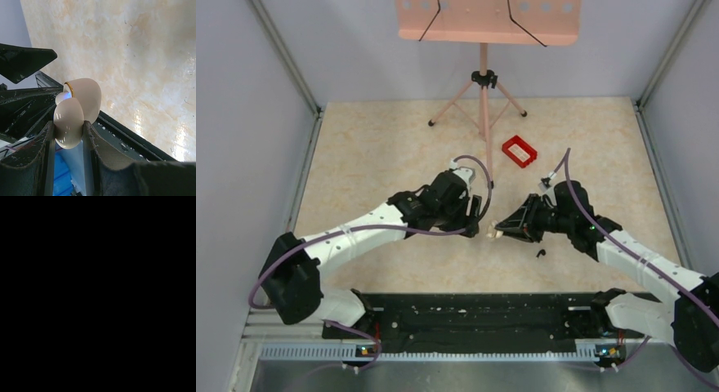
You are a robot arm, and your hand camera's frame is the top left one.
Which is closer to the camera if you compare the open charging case near (82,96) and pixel (0,128)?
Answer:
the open charging case near (82,96)
Depth reading at pixel (27,89)? No need to be exact.
Answer:
17 cm
From where this photo was taken, how far away is pixel (74,101)? No need to be exact.
Answer:
13 cm
distance from pixel (142,63) to pixel (0,128)? No need to be exact.
Answer:
19 cm
farther from camera: pixel (142,63) or pixel (65,183)?
Answer:
pixel (65,183)
Which is the more faraway one, pixel (15,131) or pixel (187,141)?
Answer:
pixel (187,141)
How far do you reckon the open charging case near (82,96) is from pixel (15,131)? No need to be exact.
Answer:
10 cm
